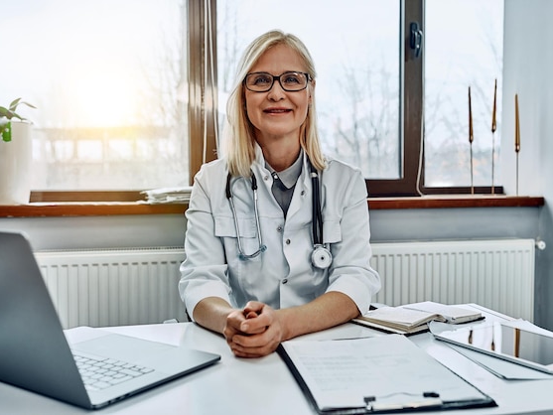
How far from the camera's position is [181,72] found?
2.18 m

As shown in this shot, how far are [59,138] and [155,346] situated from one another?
1.37 metres

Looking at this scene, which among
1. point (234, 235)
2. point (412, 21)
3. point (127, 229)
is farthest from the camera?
point (412, 21)

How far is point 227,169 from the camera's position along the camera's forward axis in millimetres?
1526

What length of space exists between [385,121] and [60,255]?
1.44 m

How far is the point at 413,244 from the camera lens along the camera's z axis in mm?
2082

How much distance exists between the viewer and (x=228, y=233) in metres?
1.44

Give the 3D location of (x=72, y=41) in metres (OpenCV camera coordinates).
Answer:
(-0.78, -0.64, 2.09)

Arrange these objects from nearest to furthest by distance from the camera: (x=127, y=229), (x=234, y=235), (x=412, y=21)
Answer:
(x=234, y=235) < (x=127, y=229) < (x=412, y=21)

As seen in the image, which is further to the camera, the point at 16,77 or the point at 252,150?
the point at 16,77

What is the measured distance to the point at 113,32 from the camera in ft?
6.95

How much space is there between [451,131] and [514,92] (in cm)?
31

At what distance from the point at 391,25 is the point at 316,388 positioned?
198cm

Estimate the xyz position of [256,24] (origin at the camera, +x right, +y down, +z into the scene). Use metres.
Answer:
(-0.08, -0.76, 2.24)

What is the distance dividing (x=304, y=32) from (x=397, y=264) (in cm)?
104

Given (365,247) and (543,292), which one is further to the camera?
(543,292)

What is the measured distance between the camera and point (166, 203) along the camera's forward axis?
1932 mm

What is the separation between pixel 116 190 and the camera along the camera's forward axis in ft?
6.97

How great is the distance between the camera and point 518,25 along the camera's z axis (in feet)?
7.74

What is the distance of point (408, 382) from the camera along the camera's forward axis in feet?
2.59

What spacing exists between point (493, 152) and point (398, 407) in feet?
6.43

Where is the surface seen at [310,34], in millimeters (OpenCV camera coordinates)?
(143, -735, 2297)

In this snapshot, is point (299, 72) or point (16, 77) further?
point (16, 77)
